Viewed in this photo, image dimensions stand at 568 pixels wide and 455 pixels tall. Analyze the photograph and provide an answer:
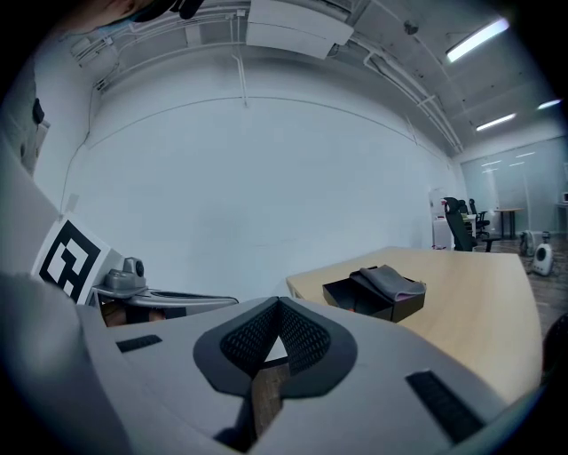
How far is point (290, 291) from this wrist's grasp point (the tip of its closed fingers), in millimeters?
765

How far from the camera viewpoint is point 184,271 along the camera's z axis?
0.674 metres

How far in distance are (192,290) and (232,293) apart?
0.251 metres

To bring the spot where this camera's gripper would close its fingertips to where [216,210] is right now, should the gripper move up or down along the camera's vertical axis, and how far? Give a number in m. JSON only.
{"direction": "up", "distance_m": 0.155}

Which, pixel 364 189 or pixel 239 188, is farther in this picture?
pixel 364 189

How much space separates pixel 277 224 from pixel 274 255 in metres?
0.192

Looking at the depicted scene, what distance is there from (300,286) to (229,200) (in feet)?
2.040

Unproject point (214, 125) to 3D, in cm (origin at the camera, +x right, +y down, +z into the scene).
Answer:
(-48.3, -70.1, 73.2)

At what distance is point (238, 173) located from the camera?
2.537ft

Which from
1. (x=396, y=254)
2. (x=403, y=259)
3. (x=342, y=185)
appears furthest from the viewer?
(x=342, y=185)

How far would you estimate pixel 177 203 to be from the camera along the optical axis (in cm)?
67.7

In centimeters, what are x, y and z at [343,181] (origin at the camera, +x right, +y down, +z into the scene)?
(45.4, -35.5, 96.4)

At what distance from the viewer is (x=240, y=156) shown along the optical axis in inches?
30.68

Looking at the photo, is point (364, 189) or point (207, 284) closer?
point (207, 284)

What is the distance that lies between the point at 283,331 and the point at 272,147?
3.191 feet

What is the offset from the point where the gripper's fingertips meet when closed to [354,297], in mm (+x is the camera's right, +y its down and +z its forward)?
(254, 193, 304)

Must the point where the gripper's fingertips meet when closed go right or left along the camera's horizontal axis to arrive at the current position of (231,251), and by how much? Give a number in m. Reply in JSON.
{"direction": "left", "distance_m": 0.305}

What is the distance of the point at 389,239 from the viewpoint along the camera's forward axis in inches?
42.04

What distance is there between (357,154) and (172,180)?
4.730 feet

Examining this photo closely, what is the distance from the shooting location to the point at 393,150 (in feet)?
3.930

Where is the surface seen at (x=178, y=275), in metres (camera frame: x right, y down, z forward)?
(-0.639, 0.288, 0.664)

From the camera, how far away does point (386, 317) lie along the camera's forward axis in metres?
0.250

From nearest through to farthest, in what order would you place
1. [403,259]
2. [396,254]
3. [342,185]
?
[403,259] < [396,254] < [342,185]

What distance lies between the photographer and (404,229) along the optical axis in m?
1.142

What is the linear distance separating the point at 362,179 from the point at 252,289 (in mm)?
1194

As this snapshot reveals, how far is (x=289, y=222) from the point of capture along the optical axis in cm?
84.1

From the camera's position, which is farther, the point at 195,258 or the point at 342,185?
the point at 342,185
